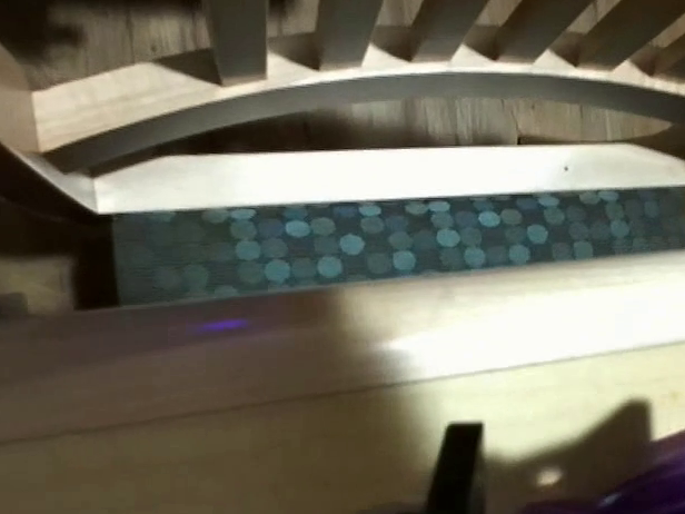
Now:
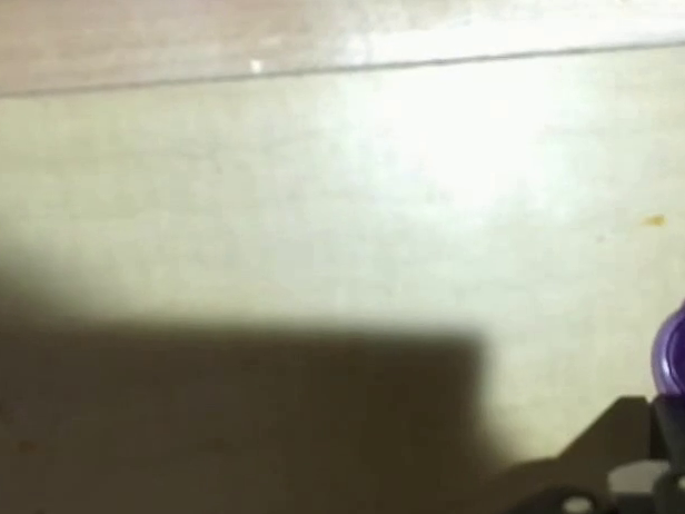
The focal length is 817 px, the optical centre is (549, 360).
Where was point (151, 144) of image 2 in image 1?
[166, 456]
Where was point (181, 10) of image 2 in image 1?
[193, 362]
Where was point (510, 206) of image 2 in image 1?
hidden
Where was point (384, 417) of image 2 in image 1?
out of view
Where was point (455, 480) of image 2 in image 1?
out of view
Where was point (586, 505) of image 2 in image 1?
on the gripper
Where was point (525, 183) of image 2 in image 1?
hidden
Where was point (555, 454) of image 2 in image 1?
out of view
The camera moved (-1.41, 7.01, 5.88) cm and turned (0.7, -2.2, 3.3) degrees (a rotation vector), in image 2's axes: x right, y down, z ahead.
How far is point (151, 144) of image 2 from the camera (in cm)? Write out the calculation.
Same point in image 1: (166, 456)
Lens distortion: small
Without the rotation = (166, 456) rotated by (-0.7, 2.2, -3.3) degrees = (209, 485)
Parallax in y = 485 - 144 = 341 px
Pixels from centre = 485 - 360 = 125 px
Depth = (focal length * move down - pixels from centre * move ahead) / parallax = (817 * 7.01 - 125 * 5.88) / 341 = (5727.17 - 735) / 341 = 4992.17 / 341 = 14.6 cm
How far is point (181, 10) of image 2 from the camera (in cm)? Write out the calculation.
Same point in image 1: (193, 362)
Lens distortion: small
Without the rotation = (193, 362) rotated by (-0.7, 2.2, -3.3) degrees = (231, 391)
Parallax in y = 391 - 10 = 381 px
Pixels from centre = 391 - 360 = 31 px
Depth = (focal length * move down - pixels from centre * move ahead) / parallax = (817 * 7.01 - 31 * 5.88) / 381 = (5727.17 - 182.28) / 381 = 5544.89 / 381 = 14.6 cm
